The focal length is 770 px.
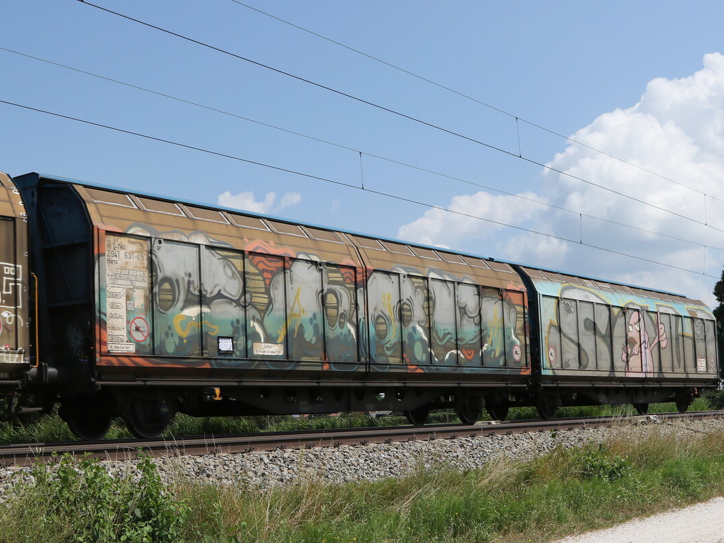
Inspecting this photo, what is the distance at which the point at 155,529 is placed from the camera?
7162 millimetres

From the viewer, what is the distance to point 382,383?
1505 cm

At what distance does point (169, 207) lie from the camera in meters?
12.3

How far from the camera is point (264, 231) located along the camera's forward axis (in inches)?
532

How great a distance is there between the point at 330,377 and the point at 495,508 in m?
5.54

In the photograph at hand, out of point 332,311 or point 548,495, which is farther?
point 332,311

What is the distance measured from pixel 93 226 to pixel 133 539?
511 cm

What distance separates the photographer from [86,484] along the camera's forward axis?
7350mm

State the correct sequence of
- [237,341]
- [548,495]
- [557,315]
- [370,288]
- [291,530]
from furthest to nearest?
[557,315], [370,288], [237,341], [548,495], [291,530]

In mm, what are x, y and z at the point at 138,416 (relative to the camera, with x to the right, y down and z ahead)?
(-3336, 2166, 11614)

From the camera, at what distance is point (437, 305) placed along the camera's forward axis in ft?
54.1

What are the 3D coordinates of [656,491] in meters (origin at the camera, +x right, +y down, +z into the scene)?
(4.15, 3.10, 10.85)

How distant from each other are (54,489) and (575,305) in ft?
52.2

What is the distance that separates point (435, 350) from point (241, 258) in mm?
5310

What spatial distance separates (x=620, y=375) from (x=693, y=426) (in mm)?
4552

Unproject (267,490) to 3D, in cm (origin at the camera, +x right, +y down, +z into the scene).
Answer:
(-108, 251, 888)

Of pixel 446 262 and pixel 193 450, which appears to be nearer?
pixel 193 450

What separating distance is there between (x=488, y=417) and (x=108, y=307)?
1784 cm

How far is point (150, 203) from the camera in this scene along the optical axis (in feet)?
39.4

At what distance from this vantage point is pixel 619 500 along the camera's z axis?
10223mm

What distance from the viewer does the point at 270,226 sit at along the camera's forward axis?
543 inches

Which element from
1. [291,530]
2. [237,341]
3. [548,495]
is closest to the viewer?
[291,530]

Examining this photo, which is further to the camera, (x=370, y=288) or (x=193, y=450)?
(x=370, y=288)
